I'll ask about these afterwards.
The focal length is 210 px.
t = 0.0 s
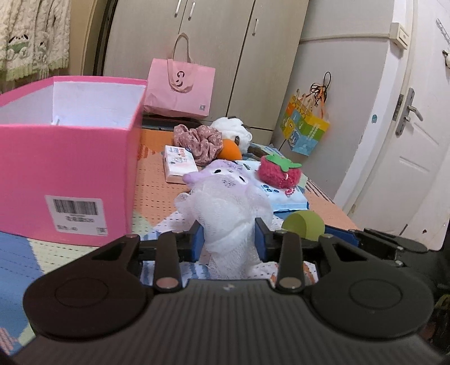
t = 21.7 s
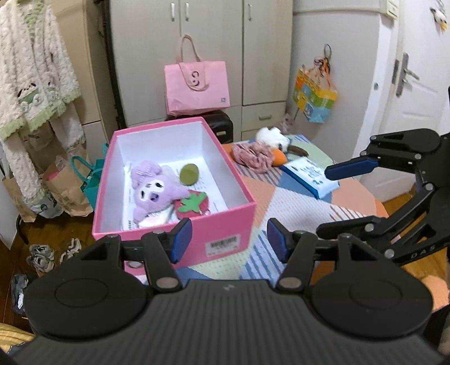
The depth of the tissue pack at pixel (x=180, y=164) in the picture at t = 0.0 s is 29 centimeters.
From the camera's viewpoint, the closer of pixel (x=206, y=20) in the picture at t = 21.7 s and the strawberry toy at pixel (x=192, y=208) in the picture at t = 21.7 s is the strawberry toy at pixel (x=192, y=208) in the picture at t = 21.7 s.
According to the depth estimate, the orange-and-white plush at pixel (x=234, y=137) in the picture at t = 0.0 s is 38 centimeters from the camera.
